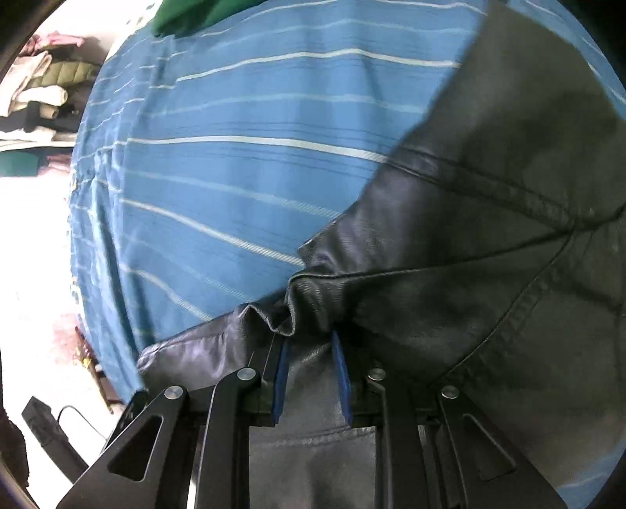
Q: Could you estimate how far the spot at [378, 393] is from the camera?
A: 2.8 in
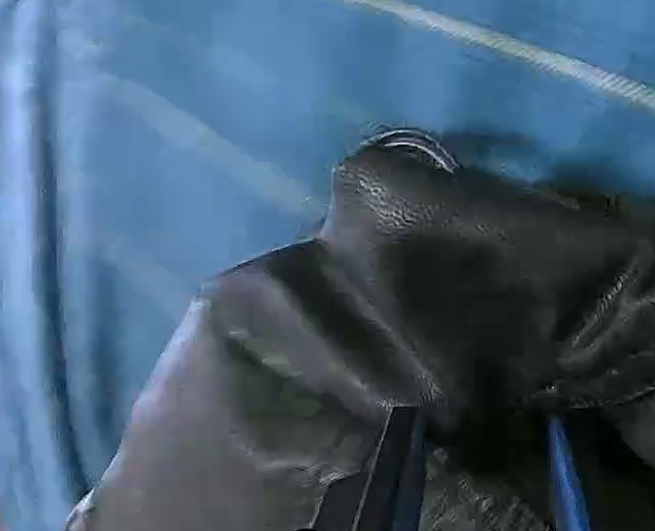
Q: Could you estimate how far the spot at [315, 83] is from the camera?
A: 6.8 in
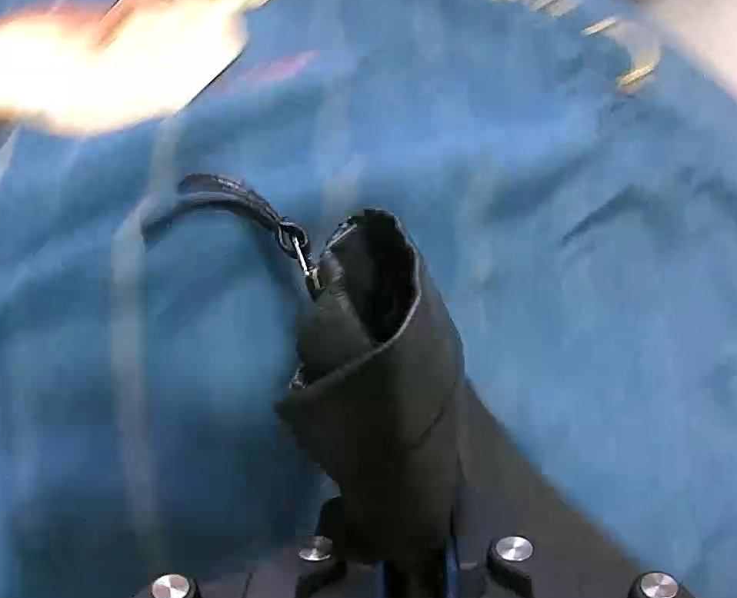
Q: Could you estimate how far the spot at [109, 565] is from the camera?
A: 4.2 in
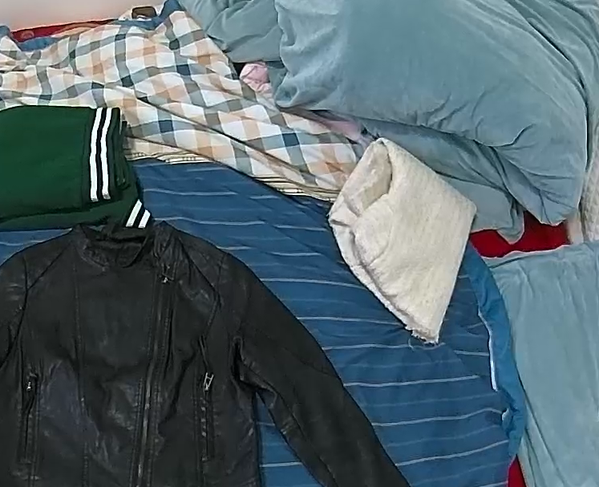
Q: Could you estimate how far the spot at [202, 200] is from the camera?
A: 34.2 in
